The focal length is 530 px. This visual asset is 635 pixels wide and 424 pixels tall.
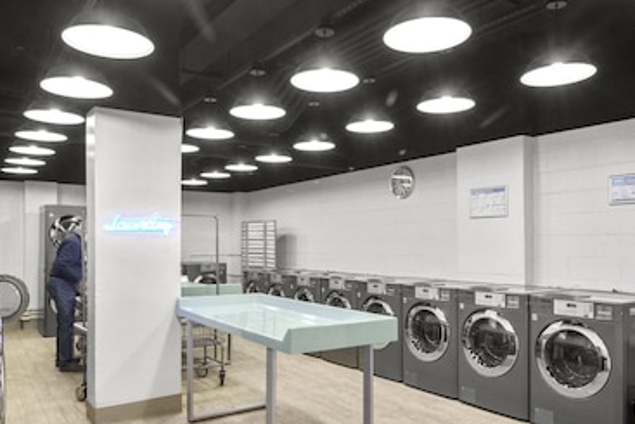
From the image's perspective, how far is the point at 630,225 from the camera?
192 inches

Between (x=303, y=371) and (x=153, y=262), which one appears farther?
(x=303, y=371)

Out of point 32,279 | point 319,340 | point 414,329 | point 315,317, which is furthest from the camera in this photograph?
point 32,279

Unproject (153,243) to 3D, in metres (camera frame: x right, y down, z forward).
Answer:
(-1.46, 0.29, 4.67)

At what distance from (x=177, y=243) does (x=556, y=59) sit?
331 cm

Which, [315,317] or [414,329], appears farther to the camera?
[414,329]

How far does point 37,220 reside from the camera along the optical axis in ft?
32.3

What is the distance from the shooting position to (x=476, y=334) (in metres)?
5.10

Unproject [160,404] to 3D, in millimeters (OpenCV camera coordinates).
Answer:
(-1428, 1746, 4620)

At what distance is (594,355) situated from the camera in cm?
429

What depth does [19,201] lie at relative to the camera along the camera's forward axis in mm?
9859

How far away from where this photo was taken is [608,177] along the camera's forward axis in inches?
200

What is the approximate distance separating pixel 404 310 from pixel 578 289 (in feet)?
5.79

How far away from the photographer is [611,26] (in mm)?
3951

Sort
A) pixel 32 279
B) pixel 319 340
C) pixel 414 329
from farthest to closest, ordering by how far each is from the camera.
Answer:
pixel 32 279
pixel 414 329
pixel 319 340

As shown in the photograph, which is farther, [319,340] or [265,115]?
[265,115]

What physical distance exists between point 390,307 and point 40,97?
4.08 m

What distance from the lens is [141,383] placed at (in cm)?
455

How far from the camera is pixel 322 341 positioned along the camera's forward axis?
10.5 feet

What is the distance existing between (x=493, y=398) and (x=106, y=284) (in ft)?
11.9

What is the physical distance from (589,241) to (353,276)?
3273 mm

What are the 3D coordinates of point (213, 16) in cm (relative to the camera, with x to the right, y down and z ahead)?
(-83, -154, 440)

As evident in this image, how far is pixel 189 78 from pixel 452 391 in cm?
413
